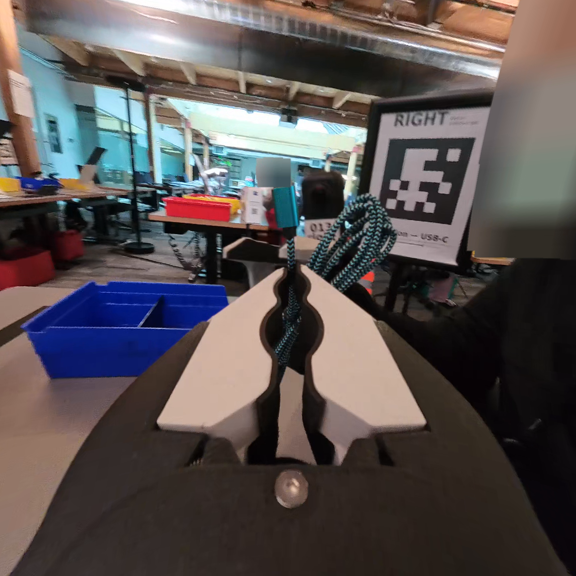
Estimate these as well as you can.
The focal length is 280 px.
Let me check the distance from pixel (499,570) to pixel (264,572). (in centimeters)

3.4cm.

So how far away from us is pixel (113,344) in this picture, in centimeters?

44.3cm.

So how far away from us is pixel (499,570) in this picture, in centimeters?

3.8cm.

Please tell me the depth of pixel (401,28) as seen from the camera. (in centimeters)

325.3cm.

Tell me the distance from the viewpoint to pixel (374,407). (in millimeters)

66mm.

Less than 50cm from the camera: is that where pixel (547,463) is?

Yes.

